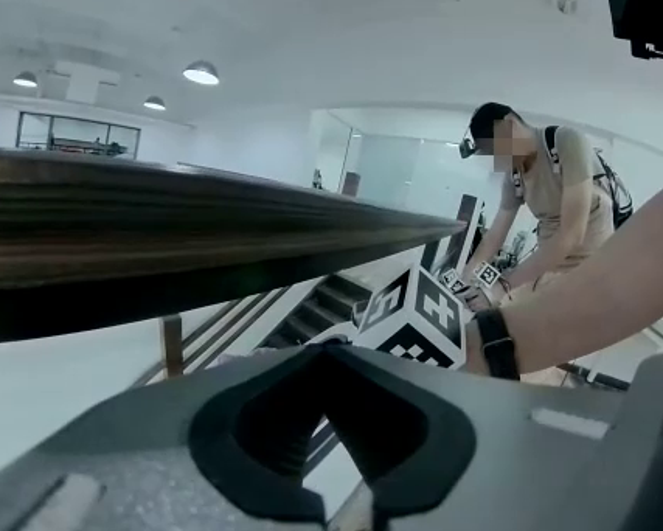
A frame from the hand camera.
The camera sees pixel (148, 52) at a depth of 263.3 centimeters.
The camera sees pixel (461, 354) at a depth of 16.2 centimeters.
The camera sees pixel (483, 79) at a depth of 159.8 centimeters.
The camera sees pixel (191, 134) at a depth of 532.4 centimeters.
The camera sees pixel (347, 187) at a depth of 273.4 centimeters.
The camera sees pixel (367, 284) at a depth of 272.4 centimeters.
